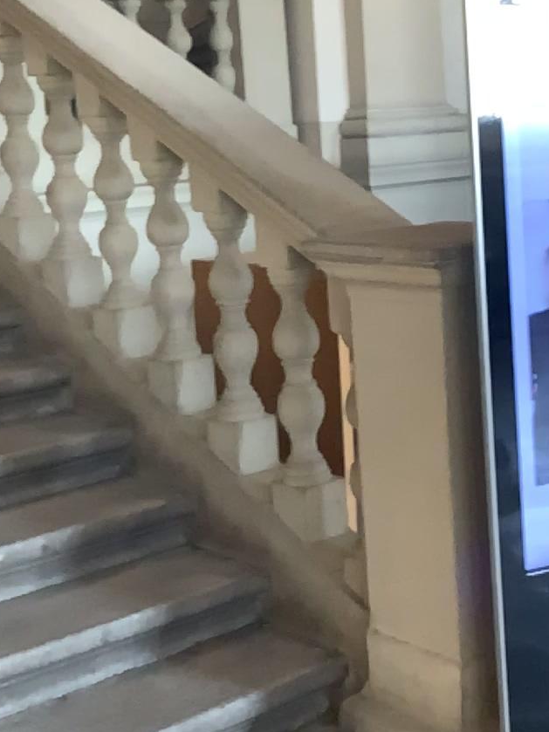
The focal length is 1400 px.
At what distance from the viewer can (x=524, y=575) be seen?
2745 millimetres

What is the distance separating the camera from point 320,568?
11.4 ft

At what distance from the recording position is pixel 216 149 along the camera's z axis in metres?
3.47

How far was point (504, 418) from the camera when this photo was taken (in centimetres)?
273

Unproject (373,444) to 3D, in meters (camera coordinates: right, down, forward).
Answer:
(0.22, 0.17, 3.08)

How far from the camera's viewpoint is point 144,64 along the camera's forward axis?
382cm

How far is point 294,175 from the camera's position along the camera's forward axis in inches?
130

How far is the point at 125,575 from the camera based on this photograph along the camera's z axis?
3592mm

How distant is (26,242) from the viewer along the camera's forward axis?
4460 mm

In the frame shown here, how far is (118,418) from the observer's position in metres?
4.14

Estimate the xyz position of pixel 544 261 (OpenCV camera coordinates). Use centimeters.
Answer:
(52, -20, 268)
